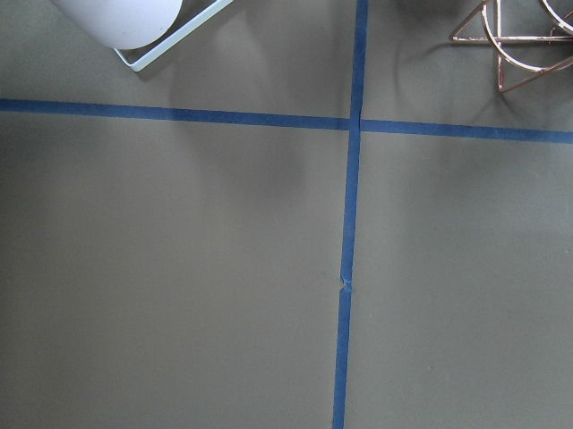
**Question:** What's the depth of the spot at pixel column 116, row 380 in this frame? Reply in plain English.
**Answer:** Depth: 35.0 cm.

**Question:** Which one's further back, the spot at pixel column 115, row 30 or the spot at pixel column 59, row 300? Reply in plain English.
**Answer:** It would be the spot at pixel column 59, row 300.

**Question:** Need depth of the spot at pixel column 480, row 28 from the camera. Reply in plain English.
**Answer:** I'd say 34.7 cm.

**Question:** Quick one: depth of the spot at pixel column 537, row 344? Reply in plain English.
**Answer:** Somewhere near 35.9 cm.

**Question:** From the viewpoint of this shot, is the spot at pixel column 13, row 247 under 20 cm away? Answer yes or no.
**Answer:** No.

